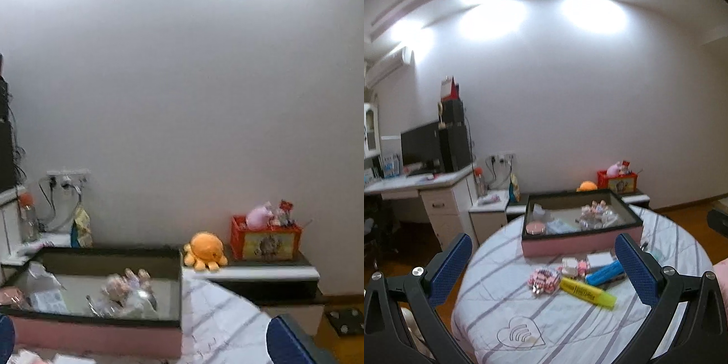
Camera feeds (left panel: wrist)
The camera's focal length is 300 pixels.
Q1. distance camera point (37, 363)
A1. Roughly 0.270 metres.

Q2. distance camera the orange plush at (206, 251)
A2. Roughly 1.256 metres.

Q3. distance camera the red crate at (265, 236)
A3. Roughly 1.337 metres.

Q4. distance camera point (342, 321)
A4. Roughly 1.409 metres.

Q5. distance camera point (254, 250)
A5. Roughly 1.346 metres.

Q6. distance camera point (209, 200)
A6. Roughly 1.533 metres.

